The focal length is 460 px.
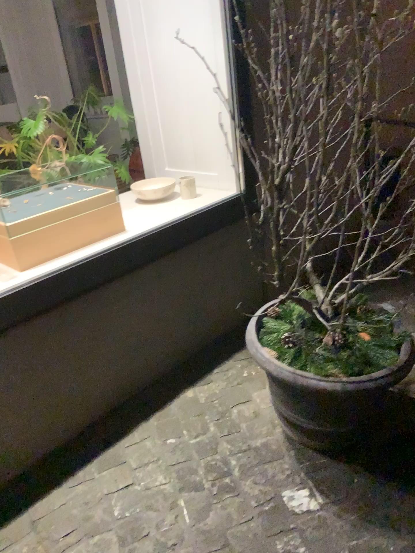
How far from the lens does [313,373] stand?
56.7 inches

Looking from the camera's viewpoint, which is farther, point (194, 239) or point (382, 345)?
point (194, 239)

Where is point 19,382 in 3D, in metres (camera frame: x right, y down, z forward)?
(-0.63, 0.38, 1.56)

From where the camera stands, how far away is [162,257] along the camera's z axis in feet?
6.27

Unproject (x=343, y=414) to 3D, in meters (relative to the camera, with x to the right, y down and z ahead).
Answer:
(0.46, 0.48, 1.55)

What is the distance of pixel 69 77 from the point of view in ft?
7.05

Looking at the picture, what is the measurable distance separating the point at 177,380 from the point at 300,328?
69cm

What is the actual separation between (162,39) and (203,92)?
0.36 m

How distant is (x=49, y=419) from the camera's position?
5.51ft

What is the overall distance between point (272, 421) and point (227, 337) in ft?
2.03

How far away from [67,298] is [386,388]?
43.8 inches

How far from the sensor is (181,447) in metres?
1.71

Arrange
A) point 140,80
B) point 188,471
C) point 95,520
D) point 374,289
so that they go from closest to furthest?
point 95,520 → point 188,471 → point 374,289 → point 140,80

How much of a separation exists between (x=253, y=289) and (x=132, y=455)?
1.08 m

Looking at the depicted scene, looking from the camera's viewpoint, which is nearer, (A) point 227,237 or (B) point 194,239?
(B) point 194,239

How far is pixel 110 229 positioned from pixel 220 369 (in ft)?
2.61

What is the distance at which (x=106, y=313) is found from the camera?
5.79 ft

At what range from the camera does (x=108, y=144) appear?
2945mm

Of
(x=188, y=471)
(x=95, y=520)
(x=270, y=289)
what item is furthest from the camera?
(x=270, y=289)

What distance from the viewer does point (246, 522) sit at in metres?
1.42

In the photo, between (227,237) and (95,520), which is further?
(227,237)

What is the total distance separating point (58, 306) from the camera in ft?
5.29

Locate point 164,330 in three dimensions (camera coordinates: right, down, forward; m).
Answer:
(-0.18, 0.26, 2.02)
